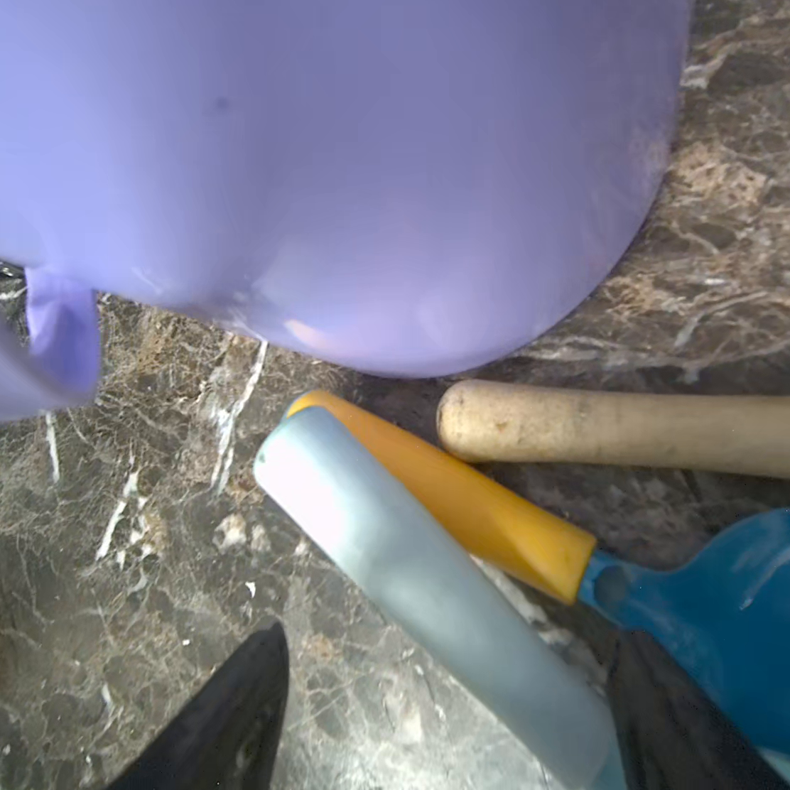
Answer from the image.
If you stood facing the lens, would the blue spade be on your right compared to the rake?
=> yes
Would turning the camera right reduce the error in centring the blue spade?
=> yes
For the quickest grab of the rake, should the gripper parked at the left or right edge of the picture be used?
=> right
